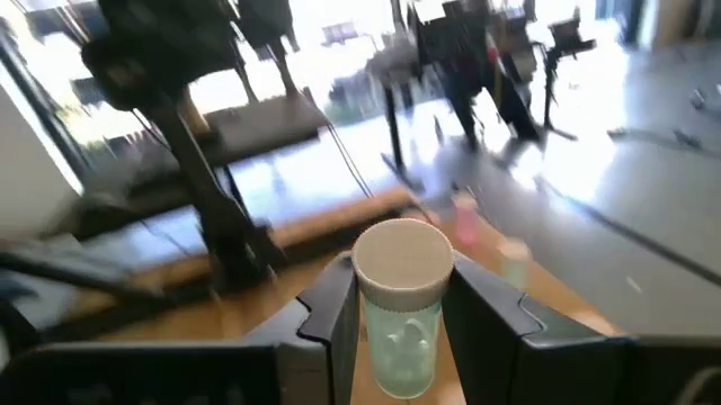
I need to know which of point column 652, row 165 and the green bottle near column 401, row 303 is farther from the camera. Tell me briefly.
That's point column 652, row 165.
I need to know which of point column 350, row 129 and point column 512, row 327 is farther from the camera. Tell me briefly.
That's point column 350, row 129.
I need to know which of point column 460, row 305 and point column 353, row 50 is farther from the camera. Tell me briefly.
That's point column 353, row 50.
